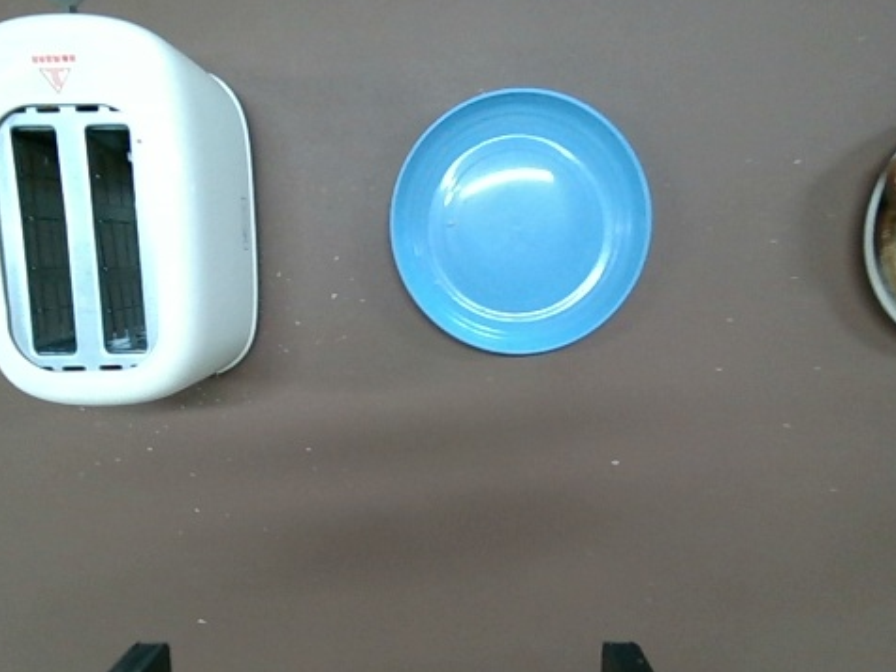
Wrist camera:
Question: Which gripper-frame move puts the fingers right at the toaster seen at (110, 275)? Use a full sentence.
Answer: For the tool tip to get to the toaster, move it 187 millimetres left, 103 millimetres up and 286 millimetres forward.

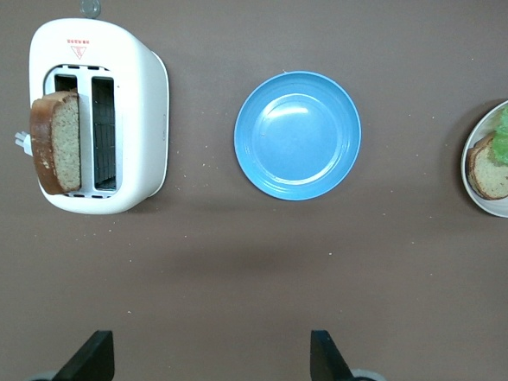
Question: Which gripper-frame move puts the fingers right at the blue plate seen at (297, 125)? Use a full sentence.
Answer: For the tool tip to get to the blue plate, move it 110 millimetres right, 165 millimetres up and 385 millimetres forward.

